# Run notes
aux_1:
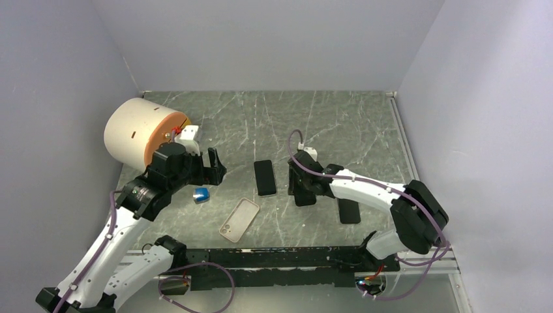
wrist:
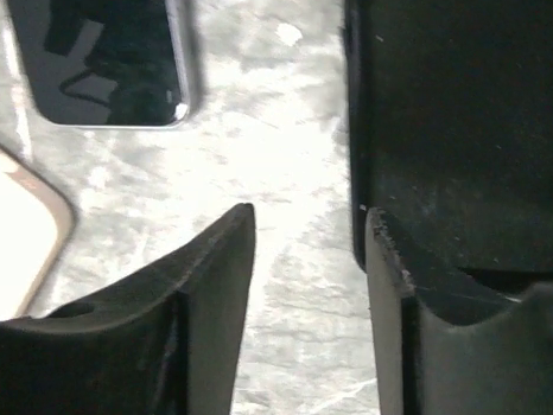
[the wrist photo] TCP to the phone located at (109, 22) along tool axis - 7 cm.
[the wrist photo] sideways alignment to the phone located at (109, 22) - 7 cm to the left.
